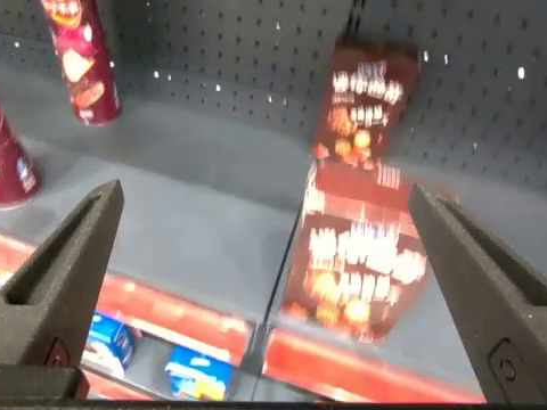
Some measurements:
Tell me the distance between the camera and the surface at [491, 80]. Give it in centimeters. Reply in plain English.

That's 45.9 centimetres.

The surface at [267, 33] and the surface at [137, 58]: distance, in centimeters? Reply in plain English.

Estimated: 20.1 centimetres.

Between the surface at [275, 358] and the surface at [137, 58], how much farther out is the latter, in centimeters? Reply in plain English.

About 19.6 centimetres further away.

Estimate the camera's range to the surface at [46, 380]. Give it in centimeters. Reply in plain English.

5.9 centimetres from the camera.

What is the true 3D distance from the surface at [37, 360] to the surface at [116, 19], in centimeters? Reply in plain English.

Estimated: 54.4 centimetres.

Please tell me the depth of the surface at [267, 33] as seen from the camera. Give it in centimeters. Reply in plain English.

Close to 47.1 centimetres.

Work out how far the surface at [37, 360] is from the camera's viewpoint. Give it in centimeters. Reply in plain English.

Roughly 6.8 centimetres.

